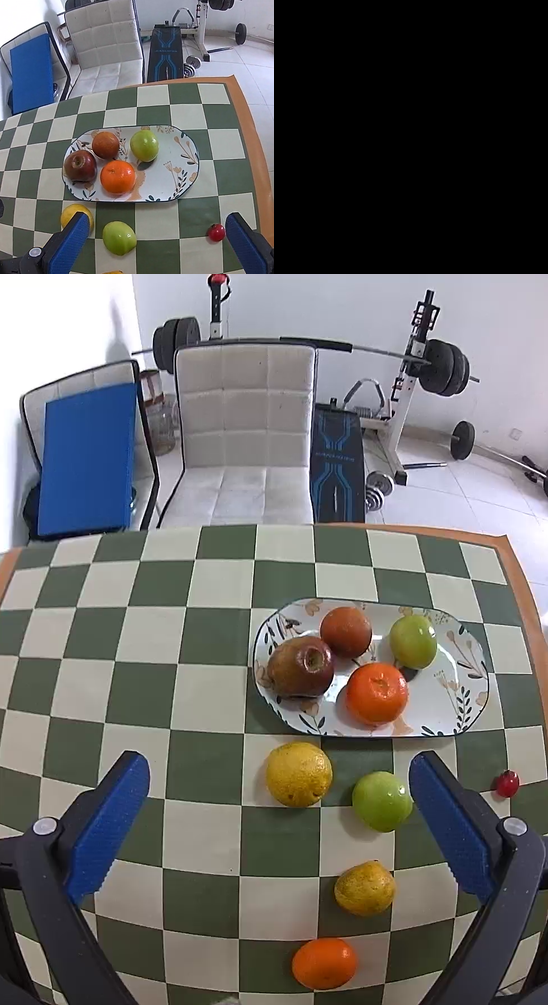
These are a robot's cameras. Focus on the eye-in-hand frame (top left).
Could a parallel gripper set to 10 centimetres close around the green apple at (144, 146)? Yep.
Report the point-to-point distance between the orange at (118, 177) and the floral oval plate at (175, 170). It comes to 11.1 centimetres.
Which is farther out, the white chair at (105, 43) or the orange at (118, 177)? The more distant is the white chair.
